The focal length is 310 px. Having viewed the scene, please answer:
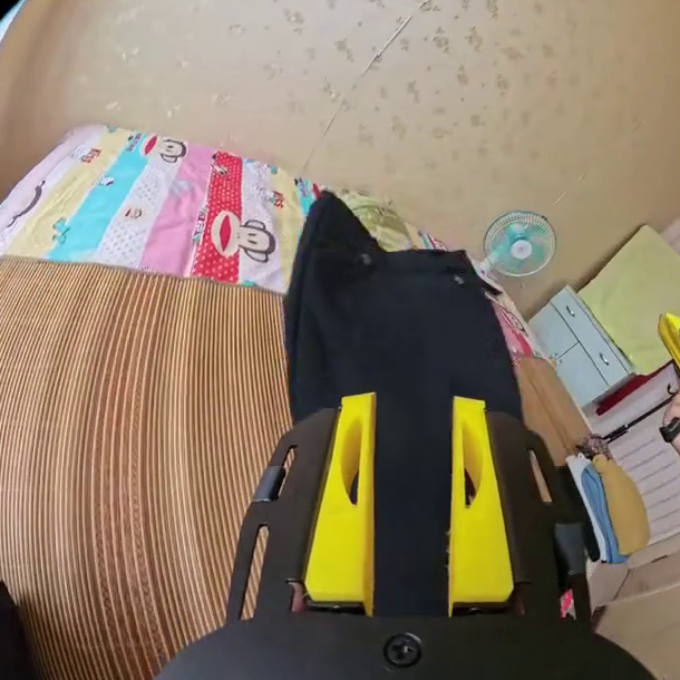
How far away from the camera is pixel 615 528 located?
546mm

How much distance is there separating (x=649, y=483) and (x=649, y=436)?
407 mm

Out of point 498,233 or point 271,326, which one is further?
point 498,233

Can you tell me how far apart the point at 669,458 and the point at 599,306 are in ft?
4.625

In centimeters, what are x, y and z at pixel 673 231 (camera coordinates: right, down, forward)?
(276.1, -119.6, 166.8)

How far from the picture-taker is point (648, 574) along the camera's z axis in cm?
107.6

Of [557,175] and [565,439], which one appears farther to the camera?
[557,175]

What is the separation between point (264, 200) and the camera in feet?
3.276

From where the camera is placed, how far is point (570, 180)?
146.8 cm

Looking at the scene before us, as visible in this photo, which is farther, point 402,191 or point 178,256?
point 402,191

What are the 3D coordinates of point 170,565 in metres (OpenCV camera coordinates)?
(-0.224, 0.248, 0.292)

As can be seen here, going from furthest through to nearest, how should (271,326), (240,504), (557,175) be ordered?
(557,175)
(271,326)
(240,504)

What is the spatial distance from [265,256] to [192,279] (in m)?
0.209

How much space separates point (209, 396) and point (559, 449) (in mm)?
1084

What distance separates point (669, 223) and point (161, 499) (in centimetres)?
359.8

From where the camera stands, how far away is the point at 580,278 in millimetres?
2132

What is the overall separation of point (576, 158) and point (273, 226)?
1735mm

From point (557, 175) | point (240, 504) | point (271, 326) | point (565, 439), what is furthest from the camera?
point (557, 175)

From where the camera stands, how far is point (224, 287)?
25.89 inches

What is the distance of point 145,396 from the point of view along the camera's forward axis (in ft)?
1.430

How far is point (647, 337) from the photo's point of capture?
1596 millimetres

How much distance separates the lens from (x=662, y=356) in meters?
1.471

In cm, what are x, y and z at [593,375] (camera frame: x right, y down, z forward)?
(183.9, 17.8, 179.7)
